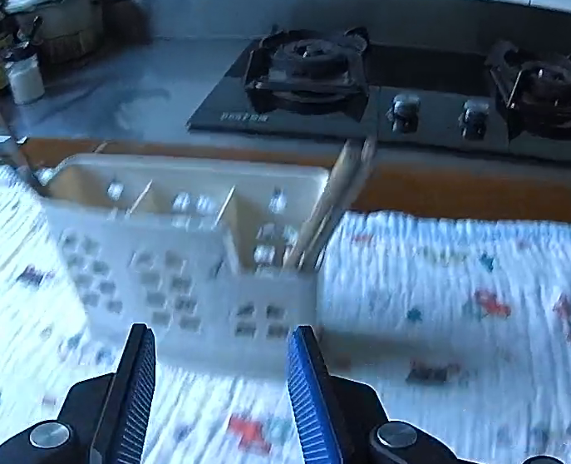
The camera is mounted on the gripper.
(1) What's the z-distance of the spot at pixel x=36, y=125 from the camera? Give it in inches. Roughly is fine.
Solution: Approx. 31 in.
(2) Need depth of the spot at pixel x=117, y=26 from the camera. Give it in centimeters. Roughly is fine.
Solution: Approx. 112 cm.
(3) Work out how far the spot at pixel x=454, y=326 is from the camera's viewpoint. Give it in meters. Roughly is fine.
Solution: Approx. 0.41 m.
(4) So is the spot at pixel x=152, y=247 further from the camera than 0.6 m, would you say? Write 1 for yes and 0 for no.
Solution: 0
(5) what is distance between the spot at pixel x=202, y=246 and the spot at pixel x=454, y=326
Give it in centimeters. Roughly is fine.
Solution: Approx. 23 cm.
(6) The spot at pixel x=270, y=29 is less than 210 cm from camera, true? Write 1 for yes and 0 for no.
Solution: 1
